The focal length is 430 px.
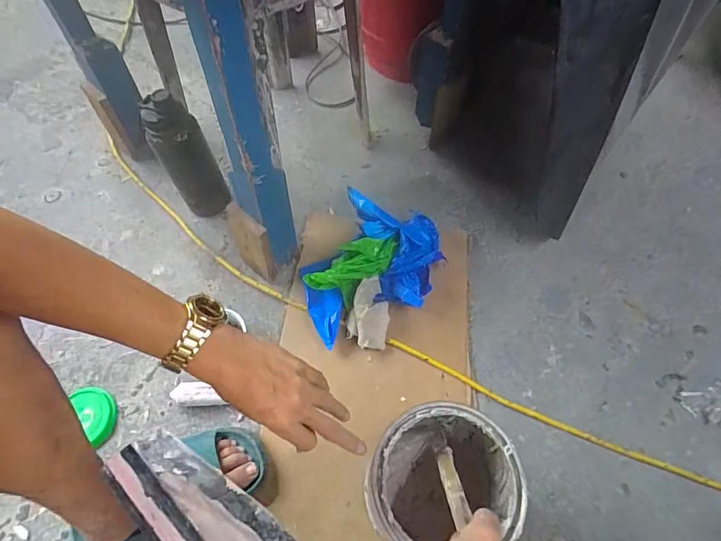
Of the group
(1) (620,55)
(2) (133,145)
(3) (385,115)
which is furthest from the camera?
(3) (385,115)

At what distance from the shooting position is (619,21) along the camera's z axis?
21.25 inches

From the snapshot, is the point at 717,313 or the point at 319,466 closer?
the point at 319,466

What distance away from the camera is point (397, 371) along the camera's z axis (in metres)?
0.72

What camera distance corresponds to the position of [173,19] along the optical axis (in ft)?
3.84

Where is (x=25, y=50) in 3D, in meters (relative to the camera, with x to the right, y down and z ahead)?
(-0.904, -0.593, 1.162)

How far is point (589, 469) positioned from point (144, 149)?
1012 mm

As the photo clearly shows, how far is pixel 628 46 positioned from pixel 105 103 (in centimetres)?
89.1

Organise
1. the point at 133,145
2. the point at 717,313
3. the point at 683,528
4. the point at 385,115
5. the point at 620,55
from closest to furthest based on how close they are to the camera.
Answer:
the point at 620,55 < the point at 683,528 < the point at 717,313 < the point at 133,145 < the point at 385,115

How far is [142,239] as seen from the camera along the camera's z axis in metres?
0.85

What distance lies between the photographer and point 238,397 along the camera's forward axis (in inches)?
14.93

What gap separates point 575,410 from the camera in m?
0.70

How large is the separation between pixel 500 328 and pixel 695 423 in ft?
1.08

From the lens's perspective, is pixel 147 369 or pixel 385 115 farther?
pixel 385 115

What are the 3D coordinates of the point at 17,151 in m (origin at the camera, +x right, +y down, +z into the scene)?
(-0.781, -0.271, 0.978)

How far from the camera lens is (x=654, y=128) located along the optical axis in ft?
3.33

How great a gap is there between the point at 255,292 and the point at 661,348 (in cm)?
72.9

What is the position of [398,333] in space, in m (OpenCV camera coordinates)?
(0.067, 0.111, 0.763)

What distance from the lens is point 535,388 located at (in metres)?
0.71

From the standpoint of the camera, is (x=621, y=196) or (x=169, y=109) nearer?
(x=169, y=109)

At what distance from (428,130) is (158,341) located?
0.80 meters

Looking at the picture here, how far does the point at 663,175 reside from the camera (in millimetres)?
958

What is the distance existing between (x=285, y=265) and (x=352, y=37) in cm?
43.7
